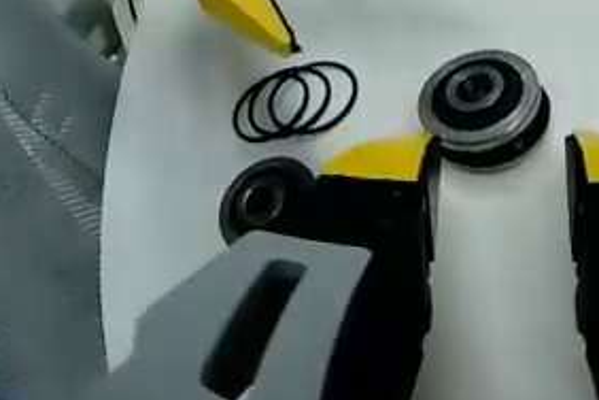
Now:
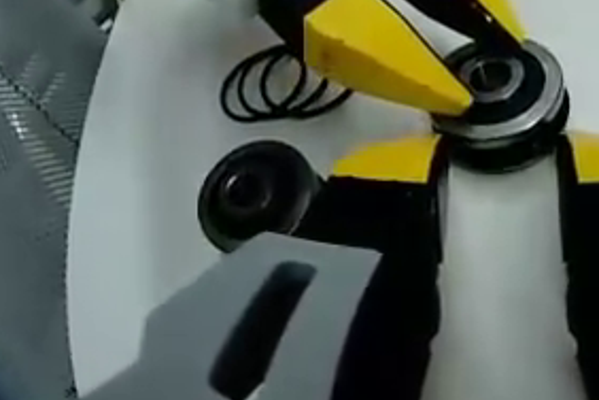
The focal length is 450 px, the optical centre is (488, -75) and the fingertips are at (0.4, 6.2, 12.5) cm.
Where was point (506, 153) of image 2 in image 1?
[493, 154]
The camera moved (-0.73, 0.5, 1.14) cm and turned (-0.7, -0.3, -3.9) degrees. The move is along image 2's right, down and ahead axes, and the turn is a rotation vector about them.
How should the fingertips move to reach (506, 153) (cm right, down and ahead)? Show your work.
In image 1: (493, 154)
Lens distortion: too large to triangulate
Depth ≈ 11.4 cm
Right of the camera ≈ 0.5 cm
Down from the camera ≈ 6.3 cm
Offset = (right, down, depth) − fingertips = (0.5, 6.3, 11.4) − (0.4, 6.2, 12.5) = (0.1, 0.1, -1.1) cm
Would the fingertips close on that exact spot? yes
